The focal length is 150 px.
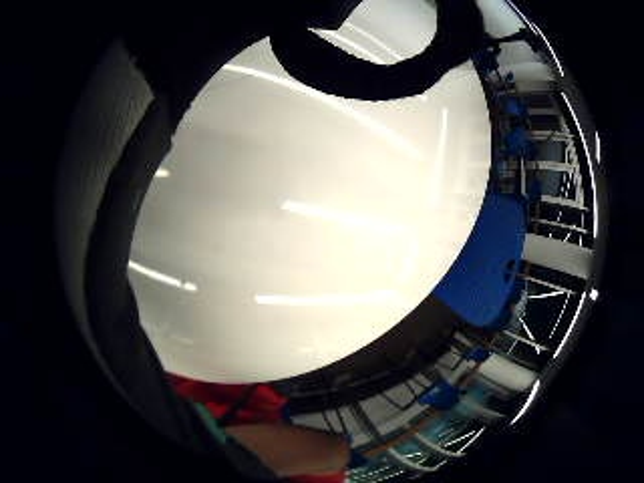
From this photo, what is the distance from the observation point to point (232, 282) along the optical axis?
0.073 meters

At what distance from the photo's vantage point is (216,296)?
7.0 cm

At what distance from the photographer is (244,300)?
0.077 m

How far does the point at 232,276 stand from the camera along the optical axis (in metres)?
0.072

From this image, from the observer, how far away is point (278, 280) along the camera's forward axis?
8.2 centimetres

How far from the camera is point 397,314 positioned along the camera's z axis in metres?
0.127

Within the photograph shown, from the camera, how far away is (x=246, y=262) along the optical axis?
0.241ft
